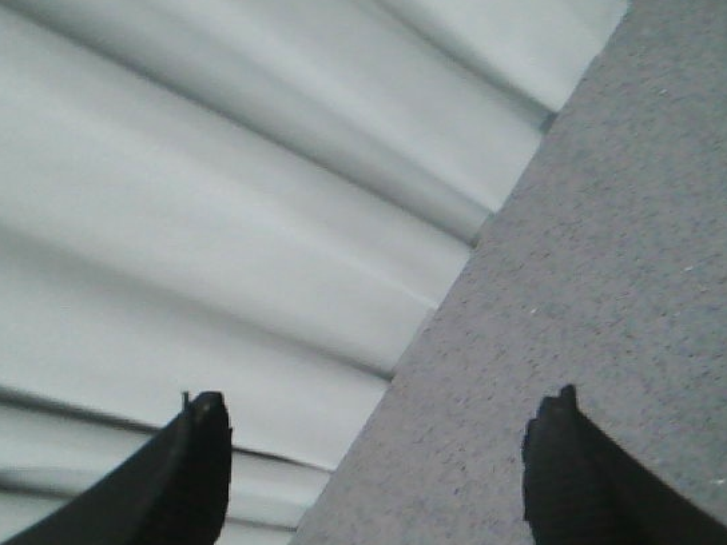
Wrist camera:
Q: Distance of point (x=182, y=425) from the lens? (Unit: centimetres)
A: I'd estimate 9.9 cm.
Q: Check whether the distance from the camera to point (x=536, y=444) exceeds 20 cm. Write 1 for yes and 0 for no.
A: 0
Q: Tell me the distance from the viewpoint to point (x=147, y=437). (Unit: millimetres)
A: Around 533 mm.
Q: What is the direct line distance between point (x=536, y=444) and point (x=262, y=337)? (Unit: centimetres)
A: Approximately 48.1 cm.
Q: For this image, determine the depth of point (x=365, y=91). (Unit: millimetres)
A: 504 mm or so.
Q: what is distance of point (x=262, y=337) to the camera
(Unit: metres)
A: I'd estimate 0.576 m.
